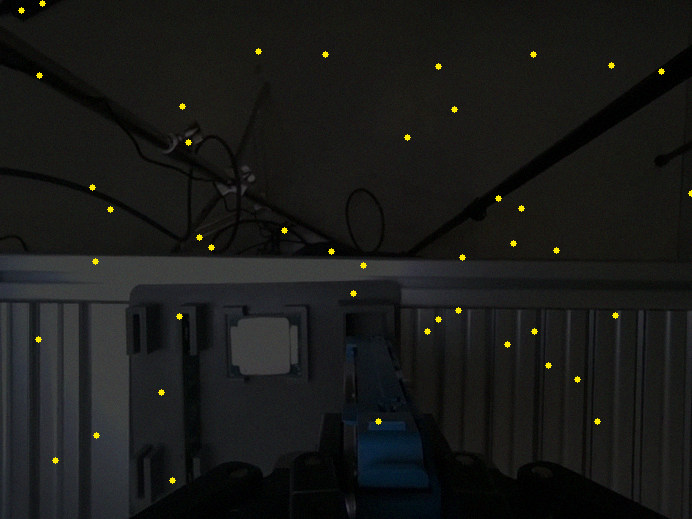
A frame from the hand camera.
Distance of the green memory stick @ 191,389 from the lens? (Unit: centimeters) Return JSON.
{"estimate_cm": 31.6}

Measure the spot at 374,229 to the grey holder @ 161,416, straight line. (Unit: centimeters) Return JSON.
{"estimate_cm": 89.6}

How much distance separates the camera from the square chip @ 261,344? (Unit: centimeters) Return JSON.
{"estimate_cm": 31.2}

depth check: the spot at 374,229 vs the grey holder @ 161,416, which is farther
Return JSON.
{"estimate": "spot at 374,229"}

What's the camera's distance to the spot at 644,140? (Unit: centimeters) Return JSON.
{"estimate_cm": 118.1}

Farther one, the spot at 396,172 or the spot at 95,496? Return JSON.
{"estimate": "spot at 396,172"}

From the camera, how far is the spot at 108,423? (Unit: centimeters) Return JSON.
{"estimate_cm": 33.2}

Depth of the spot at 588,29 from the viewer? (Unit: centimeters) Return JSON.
{"estimate_cm": 118.0}

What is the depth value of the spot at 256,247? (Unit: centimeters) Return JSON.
{"estimate_cm": 111.4}

